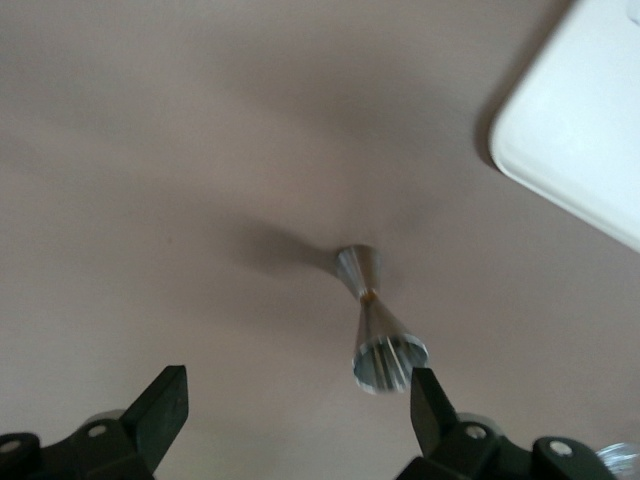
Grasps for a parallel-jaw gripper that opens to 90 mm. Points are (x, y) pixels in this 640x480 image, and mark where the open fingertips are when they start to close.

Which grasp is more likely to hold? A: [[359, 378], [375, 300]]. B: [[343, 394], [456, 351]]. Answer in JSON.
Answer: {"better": "A", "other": "misses"}

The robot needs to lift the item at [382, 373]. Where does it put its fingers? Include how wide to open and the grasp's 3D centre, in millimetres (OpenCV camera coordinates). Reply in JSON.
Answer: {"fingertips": [[319, 351], [443, 339]], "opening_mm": 88, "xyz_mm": [41, 70, 268]}

